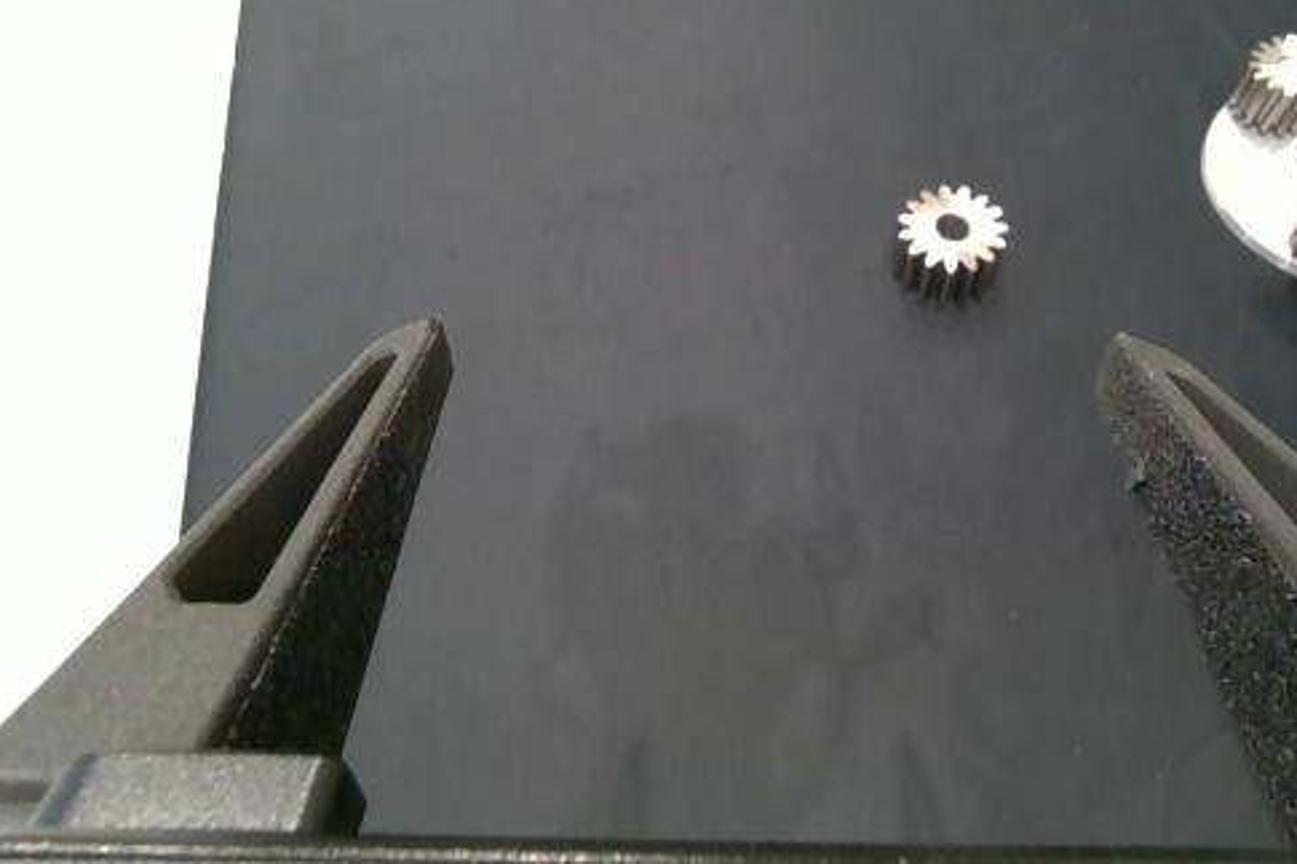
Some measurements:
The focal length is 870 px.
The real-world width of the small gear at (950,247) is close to 5.0 centimeters.
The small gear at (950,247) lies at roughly 39.8 centimeters from the camera.
